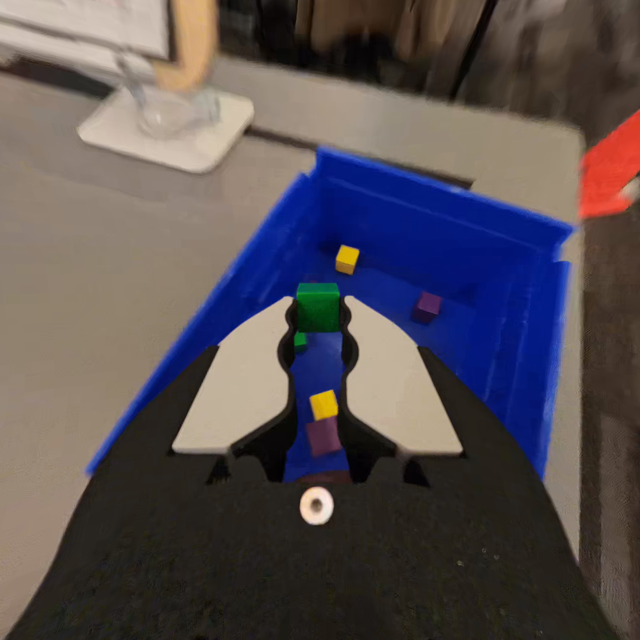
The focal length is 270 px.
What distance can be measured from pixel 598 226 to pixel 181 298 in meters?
1.758

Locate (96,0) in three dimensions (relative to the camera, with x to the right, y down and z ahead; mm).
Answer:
(-191, -273, 229)

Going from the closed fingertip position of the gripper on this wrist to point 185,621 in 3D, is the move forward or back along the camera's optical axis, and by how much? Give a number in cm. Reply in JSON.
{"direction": "back", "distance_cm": 10.6}

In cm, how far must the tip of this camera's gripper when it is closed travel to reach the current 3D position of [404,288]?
17.9

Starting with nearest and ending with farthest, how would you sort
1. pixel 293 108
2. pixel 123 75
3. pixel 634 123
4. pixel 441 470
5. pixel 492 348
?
pixel 441 470, pixel 492 348, pixel 123 75, pixel 293 108, pixel 634 123

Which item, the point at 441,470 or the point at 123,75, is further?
the point at 123,75

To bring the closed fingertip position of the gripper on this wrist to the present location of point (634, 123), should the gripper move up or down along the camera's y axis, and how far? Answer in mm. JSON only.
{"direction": "up", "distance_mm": 743}

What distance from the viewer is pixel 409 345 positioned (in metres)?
0.094

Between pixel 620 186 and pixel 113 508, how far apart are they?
6.089 ft

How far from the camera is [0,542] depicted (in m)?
0.212

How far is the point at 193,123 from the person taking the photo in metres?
0.401

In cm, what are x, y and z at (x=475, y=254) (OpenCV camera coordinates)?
(14.4, -6.1, 24.9)

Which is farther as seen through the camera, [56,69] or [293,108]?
[56,69]

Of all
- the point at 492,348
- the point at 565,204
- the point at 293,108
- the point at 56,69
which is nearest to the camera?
the point at 492,348

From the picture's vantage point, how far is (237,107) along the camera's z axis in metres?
0.418

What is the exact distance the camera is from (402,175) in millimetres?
223

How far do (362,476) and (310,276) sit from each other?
7.88 inches

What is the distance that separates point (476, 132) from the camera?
0.400 metres

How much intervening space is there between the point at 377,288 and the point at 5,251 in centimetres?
43.9

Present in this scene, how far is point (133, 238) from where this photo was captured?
32.5cm

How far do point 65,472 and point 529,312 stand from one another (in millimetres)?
399

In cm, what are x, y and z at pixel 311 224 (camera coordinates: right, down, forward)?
(-0.8, -9.6, 27.2)

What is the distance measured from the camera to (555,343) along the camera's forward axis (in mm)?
166

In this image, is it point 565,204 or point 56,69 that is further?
point 56,69

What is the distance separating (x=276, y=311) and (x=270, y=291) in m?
0.137

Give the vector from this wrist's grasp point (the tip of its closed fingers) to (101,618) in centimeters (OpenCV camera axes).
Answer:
(-3.0, 5.1, -10.6)

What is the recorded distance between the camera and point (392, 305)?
28.7 cm
